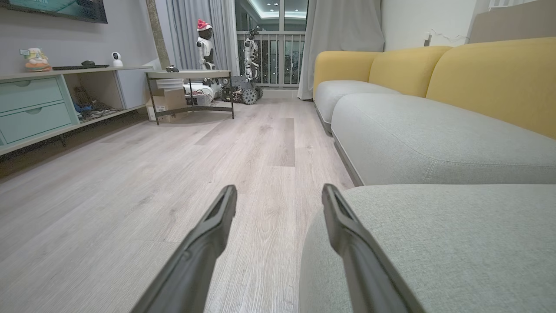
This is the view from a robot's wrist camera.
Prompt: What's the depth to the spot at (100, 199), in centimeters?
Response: Roughly 94.8 cm from the viewpoint.

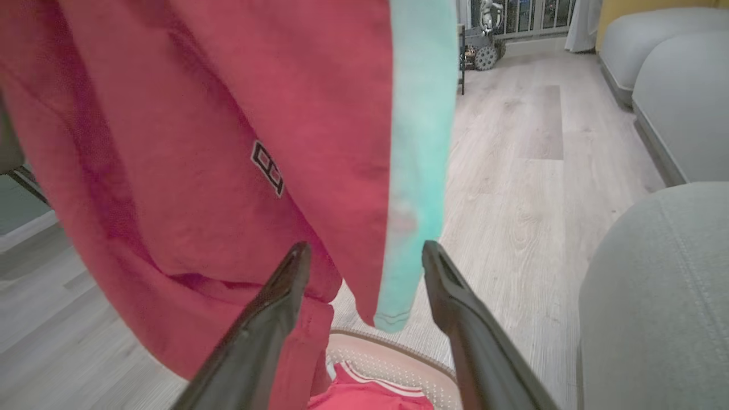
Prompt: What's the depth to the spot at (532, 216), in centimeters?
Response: Roughly 87.8 cm from the viewpoint.

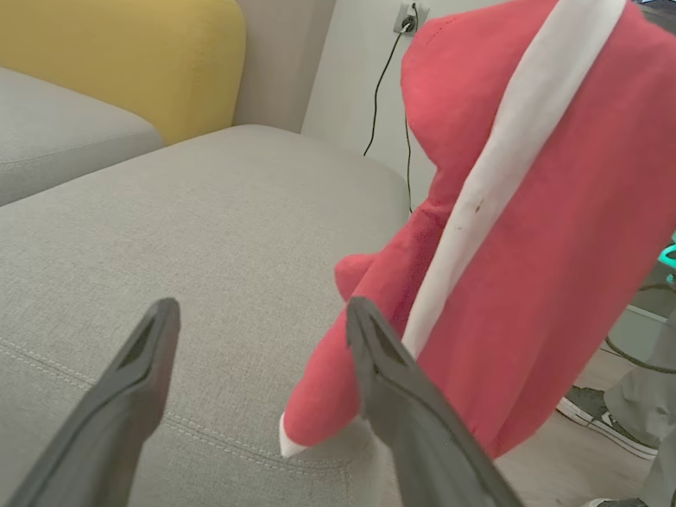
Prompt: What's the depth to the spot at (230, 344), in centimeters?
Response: Roughly 38.9 cm from the viewpoint.

